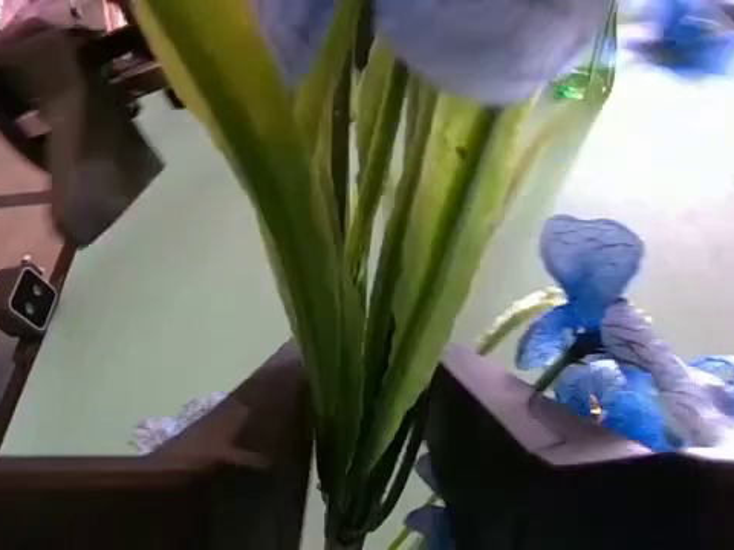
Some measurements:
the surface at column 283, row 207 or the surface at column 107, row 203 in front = The surface at column 283, row 207.
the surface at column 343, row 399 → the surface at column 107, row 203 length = 10.5 centimetres.
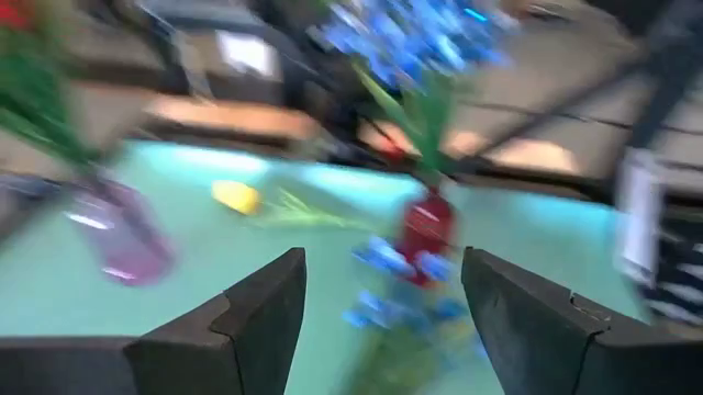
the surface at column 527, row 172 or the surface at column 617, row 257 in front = The surface at column 617, row 257.
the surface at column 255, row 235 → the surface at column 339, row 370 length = 19.5 centimetres.
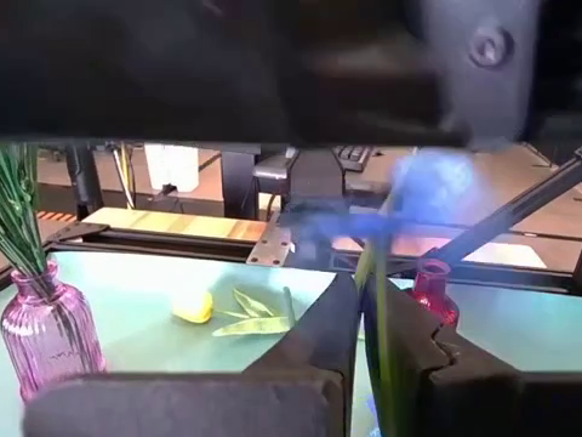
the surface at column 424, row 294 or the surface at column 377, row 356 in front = The surface at column 377, row 356.
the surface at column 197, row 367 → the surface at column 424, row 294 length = 22.7 centimetres.
